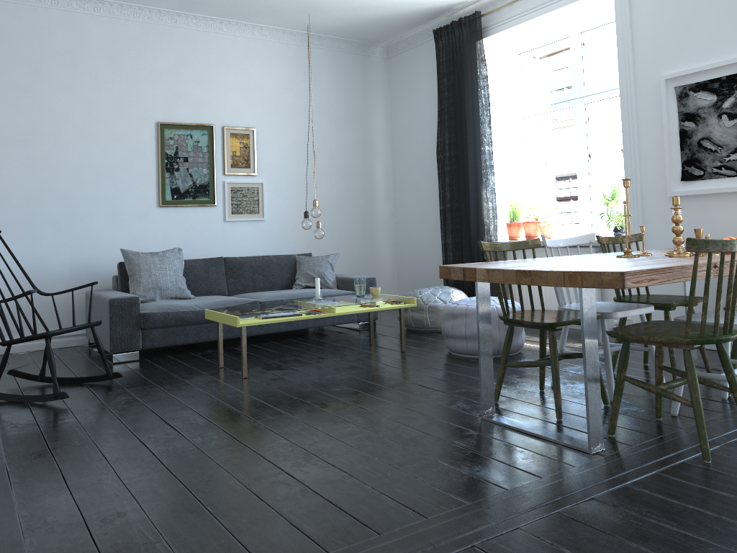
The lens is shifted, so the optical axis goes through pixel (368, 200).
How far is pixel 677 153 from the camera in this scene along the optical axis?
15.0 feet

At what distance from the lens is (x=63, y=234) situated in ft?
18.2

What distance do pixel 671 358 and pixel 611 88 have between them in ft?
9.35

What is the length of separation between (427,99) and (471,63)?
91 cm

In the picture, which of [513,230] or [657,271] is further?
[513,230]

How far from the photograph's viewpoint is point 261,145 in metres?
6.65

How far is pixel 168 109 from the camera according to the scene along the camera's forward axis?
613cm

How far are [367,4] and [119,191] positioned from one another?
294 cm

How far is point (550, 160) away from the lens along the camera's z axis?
6180 mm

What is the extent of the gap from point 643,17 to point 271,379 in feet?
12.4

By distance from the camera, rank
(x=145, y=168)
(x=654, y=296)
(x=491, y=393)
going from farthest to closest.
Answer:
(x=145, y=168), (x=654, y=296), (x=491, y=393)

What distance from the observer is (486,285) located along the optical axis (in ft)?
9.88

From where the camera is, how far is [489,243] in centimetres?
332

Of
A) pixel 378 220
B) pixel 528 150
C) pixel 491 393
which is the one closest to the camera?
pixel 491 393

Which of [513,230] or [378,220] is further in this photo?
[378,220]

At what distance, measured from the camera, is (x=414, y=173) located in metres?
7.20

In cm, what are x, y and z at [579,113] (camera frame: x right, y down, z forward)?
(195, -81, 586)

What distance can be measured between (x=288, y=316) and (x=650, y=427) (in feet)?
7.49

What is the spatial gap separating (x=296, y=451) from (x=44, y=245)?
385 cm

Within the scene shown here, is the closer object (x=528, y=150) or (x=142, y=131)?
(x=142, y=131)

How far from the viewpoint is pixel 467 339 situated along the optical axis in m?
4.41

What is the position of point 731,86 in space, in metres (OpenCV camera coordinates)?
(2.44, -0.77, 4.27)

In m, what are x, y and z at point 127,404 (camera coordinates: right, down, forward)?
(-1.32, 1.11, 3.48)
